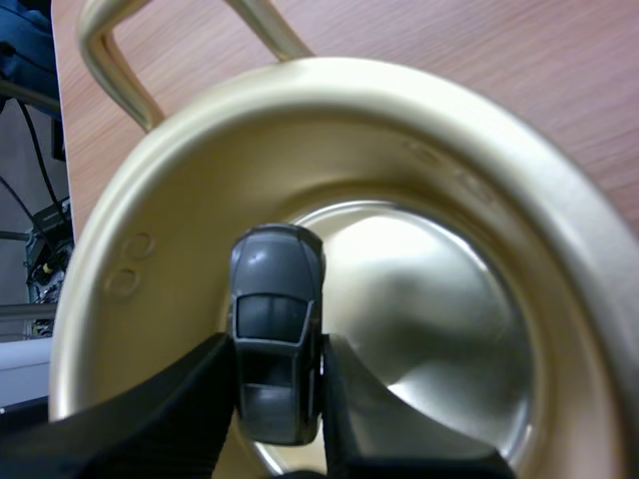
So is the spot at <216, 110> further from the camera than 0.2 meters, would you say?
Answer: Nope
